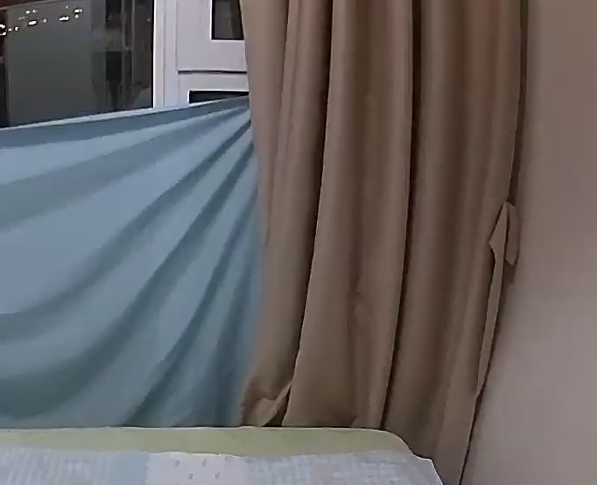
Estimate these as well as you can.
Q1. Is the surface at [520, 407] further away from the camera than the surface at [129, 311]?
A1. no

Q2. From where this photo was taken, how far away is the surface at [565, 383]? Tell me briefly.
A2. About 0.780 meters.

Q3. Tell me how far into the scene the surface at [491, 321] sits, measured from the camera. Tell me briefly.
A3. The camera is 1.003 meters from the surface at [491, 321].

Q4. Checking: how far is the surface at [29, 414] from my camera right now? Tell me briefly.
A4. Depth: 1.092 meters.

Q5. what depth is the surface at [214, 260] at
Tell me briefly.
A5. Close to 1.093 meters.

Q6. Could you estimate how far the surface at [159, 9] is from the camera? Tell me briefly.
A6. Roughly 1.033 meters from the viewpoint.

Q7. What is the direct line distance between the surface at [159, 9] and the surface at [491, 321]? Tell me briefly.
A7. Looks like 0.910 meters.

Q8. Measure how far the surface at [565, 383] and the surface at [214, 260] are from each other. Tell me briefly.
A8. Estimated: 0.707 meters.

